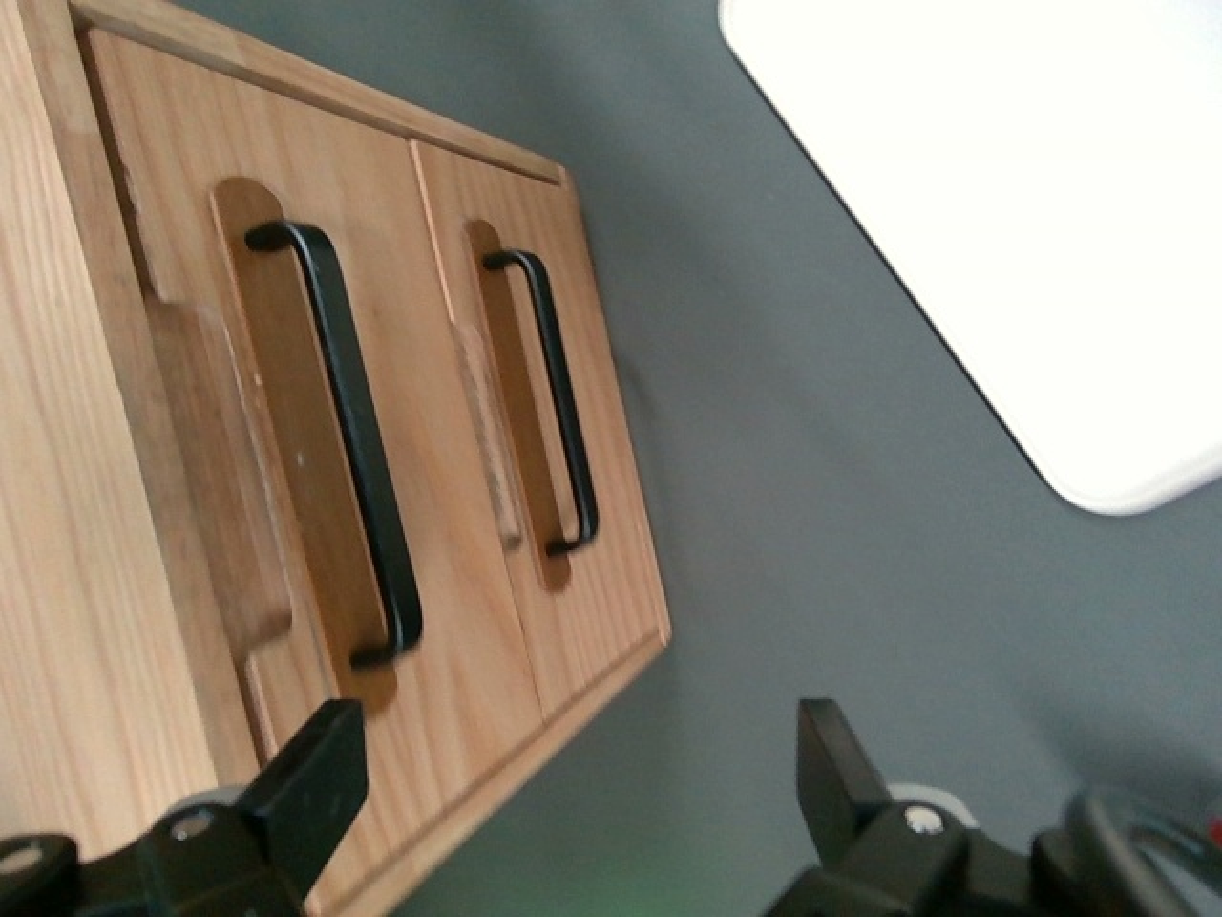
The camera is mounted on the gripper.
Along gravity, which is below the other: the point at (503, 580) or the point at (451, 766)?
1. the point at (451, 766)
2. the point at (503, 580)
2. the point at (503, 580)
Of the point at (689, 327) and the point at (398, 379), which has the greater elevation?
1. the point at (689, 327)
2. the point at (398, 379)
2. the point at (398, 379)
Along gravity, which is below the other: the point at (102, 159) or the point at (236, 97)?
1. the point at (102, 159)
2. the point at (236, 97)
2. the point at (236, 97)
